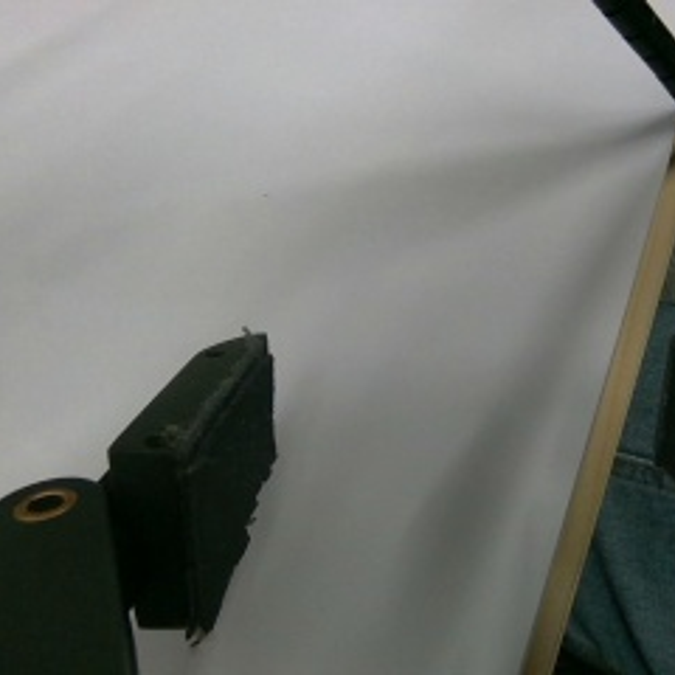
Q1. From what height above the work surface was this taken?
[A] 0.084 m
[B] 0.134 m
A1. [B] 0.134 m

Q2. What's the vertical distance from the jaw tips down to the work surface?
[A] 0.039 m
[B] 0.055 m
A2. [A] 0.039 m

